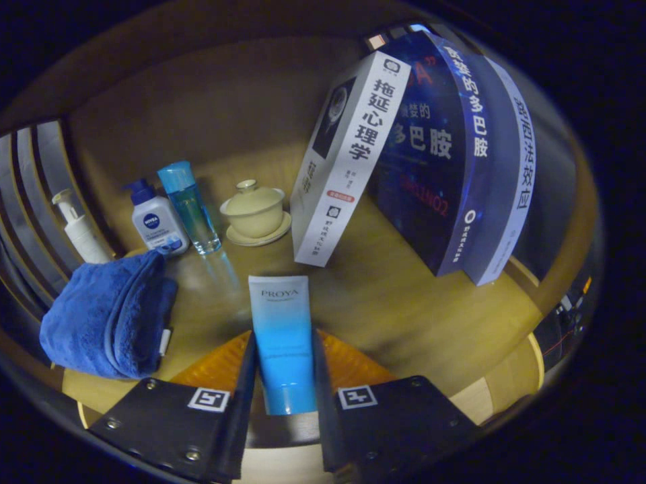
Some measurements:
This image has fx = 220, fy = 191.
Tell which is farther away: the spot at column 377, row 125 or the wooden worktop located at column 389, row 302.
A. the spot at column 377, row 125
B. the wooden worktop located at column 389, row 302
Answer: B
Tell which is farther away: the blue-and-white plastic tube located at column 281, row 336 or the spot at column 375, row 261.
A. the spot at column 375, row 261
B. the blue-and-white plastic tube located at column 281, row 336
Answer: A
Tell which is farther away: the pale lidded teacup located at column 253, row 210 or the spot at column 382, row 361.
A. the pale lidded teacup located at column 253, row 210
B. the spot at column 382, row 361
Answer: A
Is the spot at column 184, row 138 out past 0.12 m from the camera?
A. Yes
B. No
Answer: A
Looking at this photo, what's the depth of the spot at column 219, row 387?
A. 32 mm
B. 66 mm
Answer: B
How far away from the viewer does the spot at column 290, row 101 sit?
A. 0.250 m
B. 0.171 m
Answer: A
